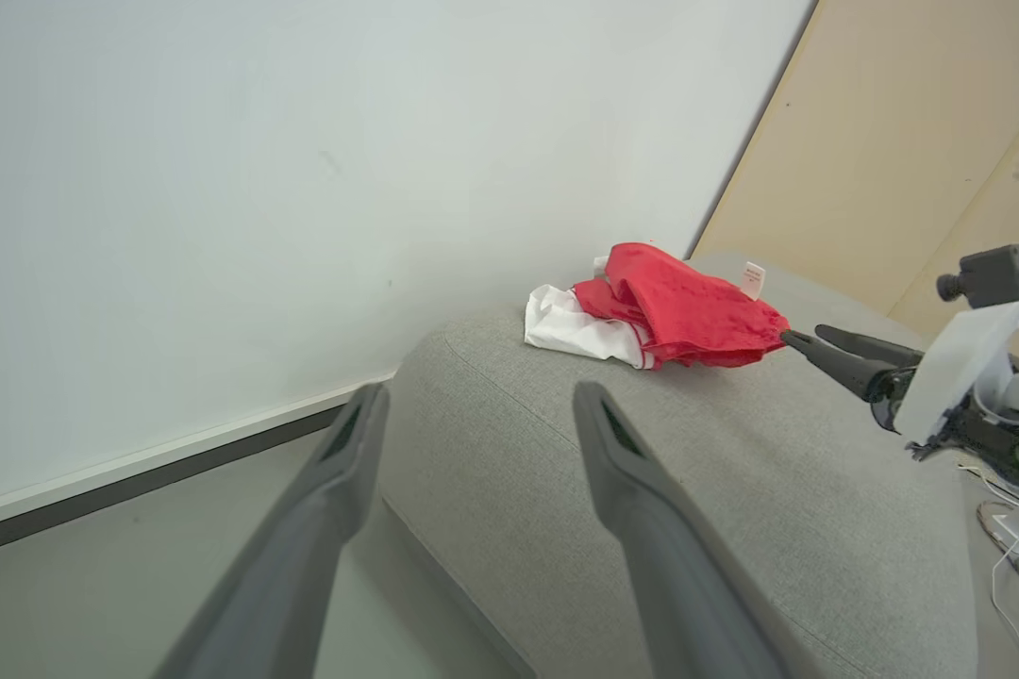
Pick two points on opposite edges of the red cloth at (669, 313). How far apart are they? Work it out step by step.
Real size: about 18.5 cm
Edge pixels: (596, 279), (761, 356)
Size in pixels = sqrt((761 - 596)^2 + (356 - 279)^2) = 182 px
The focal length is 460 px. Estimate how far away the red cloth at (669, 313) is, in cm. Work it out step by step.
Distance = focal length * real size / size in pixels = 460 * 18.5 / 182 = 46.8 cm
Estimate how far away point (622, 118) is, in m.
0.92
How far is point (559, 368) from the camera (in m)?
0.46
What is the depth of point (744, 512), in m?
0.35
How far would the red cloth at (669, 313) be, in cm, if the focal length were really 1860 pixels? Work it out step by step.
Distance = focal length * real size / size in pixels = 1860 * 18.5 / 182 = 189.1 cm
